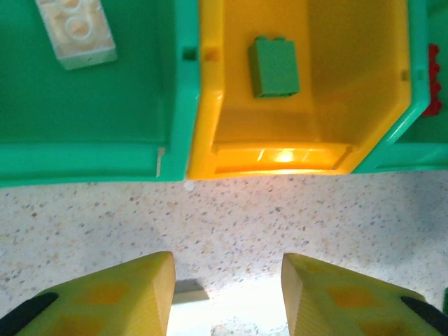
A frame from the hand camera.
the green brick at (274, 67) from gripper fingertips	152 millimeters
the yellow bin at (350, 91) from gripper fingertips	158 millimeters
the cream brick at (75, 29) from gripper fingertips	151 millimeters
